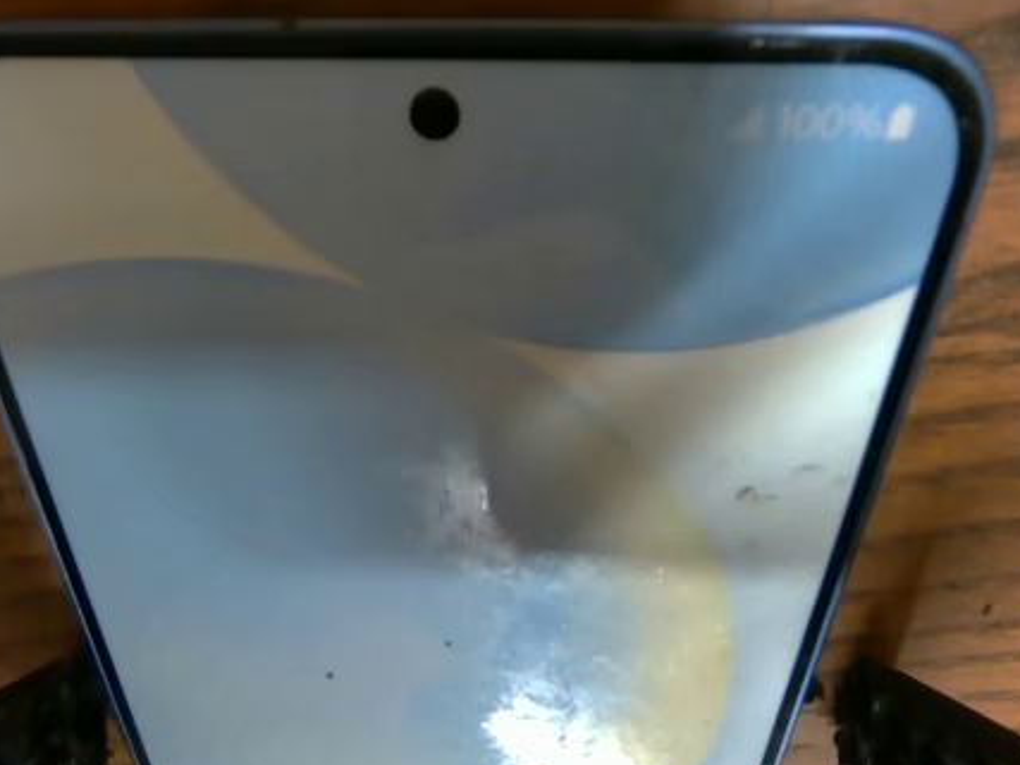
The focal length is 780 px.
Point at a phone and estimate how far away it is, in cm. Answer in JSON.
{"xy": [447, 300], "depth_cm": 6.4}
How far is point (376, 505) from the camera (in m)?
0.07
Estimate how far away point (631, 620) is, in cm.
8.4
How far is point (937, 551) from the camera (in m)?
0.08
